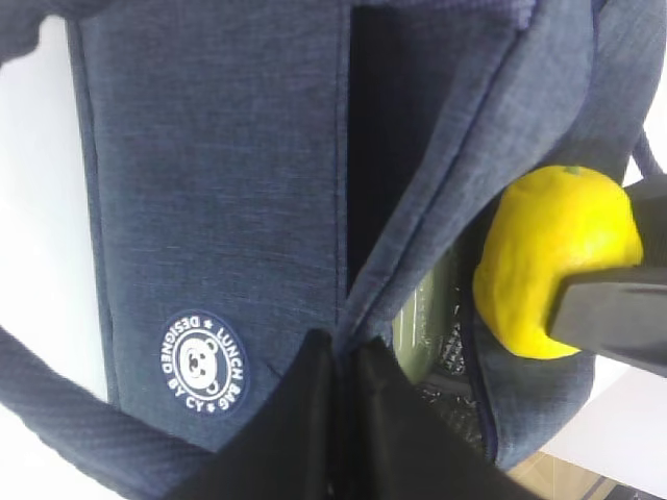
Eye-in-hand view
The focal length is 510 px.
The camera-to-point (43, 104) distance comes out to 8.6 inches.
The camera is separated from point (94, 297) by 9.4 inches.
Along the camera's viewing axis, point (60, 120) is 8.7 inches out.
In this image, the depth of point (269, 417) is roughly 3.2 inches.
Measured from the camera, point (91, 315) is 9.4 inches away.
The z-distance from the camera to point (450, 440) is 3.0 inches.
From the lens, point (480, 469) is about 2.7 inches away.
